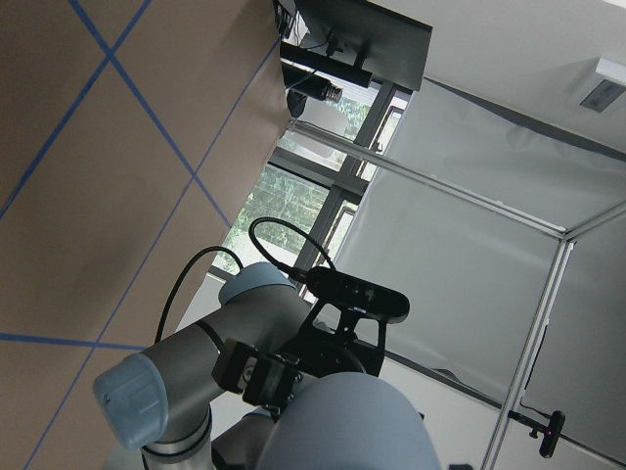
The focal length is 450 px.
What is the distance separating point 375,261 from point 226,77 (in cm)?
189.5

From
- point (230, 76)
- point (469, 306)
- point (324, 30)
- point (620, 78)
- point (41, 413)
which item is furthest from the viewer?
point (469, 306)

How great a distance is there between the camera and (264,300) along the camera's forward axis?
1.544ft

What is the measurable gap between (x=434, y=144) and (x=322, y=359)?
272.8 cm

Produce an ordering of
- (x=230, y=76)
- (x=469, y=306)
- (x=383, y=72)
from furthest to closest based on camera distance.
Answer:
(x=469, y=306)
(x=383, y=72)
(x=230, y=76)

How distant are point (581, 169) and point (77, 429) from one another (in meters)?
2.94

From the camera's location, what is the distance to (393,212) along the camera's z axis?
8.979 ft

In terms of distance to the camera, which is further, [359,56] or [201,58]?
[359,56]

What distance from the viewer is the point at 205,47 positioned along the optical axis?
0.81 metres

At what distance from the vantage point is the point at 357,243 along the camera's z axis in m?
2.71

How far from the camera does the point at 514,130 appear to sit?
2.86 m

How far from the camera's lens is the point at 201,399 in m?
0.43

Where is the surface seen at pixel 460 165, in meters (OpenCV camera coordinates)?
(0.919, -0.443, 2.837)

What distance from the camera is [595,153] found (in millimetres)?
2803

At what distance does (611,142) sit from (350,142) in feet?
7.20

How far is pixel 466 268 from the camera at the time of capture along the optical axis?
8.679ft

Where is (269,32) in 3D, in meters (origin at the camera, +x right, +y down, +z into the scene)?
(-0.099, -0.463, 1.030)

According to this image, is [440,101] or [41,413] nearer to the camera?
[41,413]

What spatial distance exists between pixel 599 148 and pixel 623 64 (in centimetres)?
73.6

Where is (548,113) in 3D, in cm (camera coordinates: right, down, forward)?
(142.6, -75.1, 275.0)

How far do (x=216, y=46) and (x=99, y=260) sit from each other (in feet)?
1.45

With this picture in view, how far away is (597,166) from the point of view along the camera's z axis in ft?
9.14

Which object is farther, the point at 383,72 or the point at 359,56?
the point at 383,72
